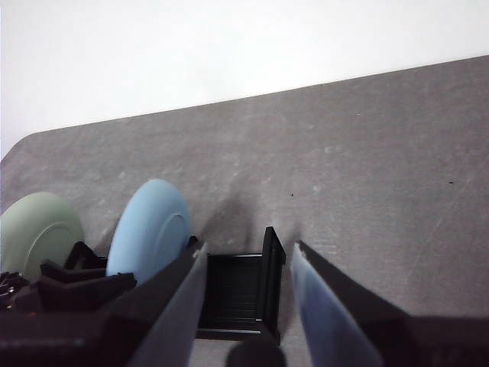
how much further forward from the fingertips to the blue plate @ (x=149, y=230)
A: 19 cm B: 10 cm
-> A
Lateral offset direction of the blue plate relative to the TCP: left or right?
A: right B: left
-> B
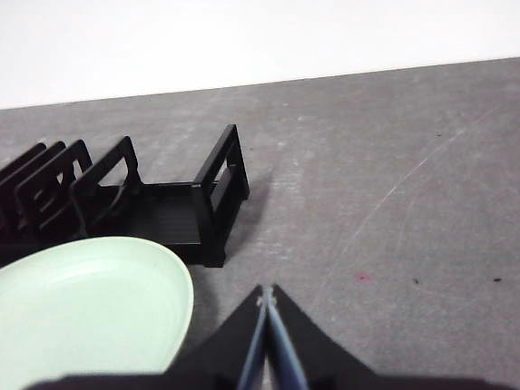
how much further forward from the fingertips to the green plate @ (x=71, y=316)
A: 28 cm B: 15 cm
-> B
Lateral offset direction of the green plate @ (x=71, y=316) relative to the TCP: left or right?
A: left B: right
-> A
